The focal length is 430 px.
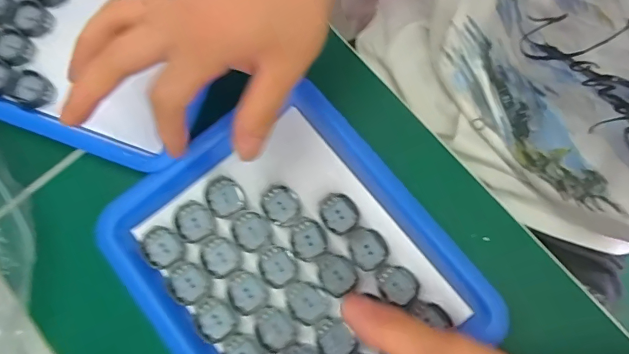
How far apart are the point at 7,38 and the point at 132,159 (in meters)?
0.143

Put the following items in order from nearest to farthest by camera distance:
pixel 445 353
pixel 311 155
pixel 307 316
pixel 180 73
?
pixel 445 353, pixel 180 73, pixel 307 316, pixel 311 155

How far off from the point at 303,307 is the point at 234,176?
102 mm

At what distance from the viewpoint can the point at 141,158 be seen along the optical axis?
28.7cm

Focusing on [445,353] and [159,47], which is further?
[159,47]

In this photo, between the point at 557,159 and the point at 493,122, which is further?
the point at 493,122

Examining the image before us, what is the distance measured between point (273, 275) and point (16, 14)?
27.6 cm

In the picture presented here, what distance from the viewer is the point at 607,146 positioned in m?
0.289

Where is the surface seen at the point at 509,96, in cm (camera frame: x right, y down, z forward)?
(15.8, -6.6, 34.9)

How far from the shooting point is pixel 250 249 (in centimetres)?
28.4

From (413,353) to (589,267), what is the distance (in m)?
0.280

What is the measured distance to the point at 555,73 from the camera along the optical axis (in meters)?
0.291

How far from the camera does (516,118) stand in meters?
0.346

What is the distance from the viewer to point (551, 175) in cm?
33.2

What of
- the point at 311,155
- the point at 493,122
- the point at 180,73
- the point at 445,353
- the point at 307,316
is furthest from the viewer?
the point at 493,122

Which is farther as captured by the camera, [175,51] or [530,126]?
[530,126]

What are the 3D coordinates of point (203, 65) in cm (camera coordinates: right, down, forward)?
(-5.4, -5.4, 20.8)

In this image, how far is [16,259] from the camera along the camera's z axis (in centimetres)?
29.4

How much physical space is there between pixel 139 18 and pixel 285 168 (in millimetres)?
132

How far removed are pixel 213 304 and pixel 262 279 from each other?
0.035 meters

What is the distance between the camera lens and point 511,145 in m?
0.347

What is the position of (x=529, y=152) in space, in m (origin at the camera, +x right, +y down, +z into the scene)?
(0.169, -0.019, 0.338)

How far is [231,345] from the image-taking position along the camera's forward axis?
0.271m
